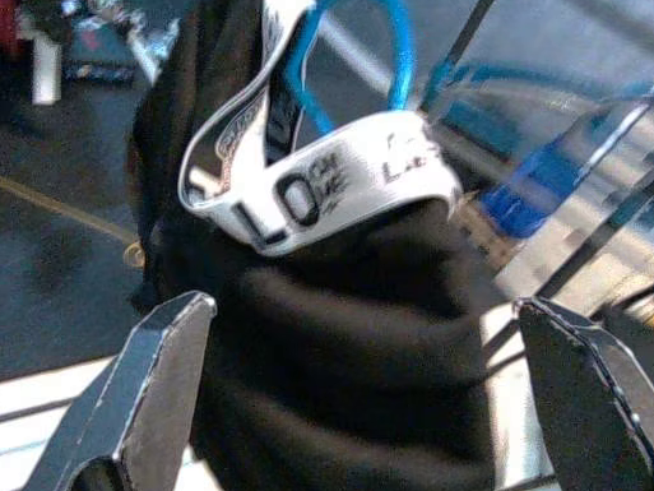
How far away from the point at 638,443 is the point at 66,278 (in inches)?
38.49

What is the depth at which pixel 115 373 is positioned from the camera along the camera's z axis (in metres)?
0.08

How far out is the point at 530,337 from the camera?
0.351 ft

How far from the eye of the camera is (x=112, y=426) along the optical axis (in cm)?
7.0

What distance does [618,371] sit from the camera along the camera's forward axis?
0.258ft

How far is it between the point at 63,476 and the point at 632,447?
7.5cm

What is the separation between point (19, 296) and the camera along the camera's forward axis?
880 millimetres

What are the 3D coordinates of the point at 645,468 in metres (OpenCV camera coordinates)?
(0.042, 0.030, 0.069)

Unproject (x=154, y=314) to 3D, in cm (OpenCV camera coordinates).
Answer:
(-3.2, 1.3, 9.8)

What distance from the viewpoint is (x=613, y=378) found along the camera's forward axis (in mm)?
78

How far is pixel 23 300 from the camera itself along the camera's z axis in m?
0.88

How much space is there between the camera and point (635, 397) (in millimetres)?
74

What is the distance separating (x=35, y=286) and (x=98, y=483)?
0.95 m

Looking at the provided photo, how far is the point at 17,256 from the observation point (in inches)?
35.74

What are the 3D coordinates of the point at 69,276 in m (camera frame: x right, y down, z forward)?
(-0.452, 0.053, 0.914)
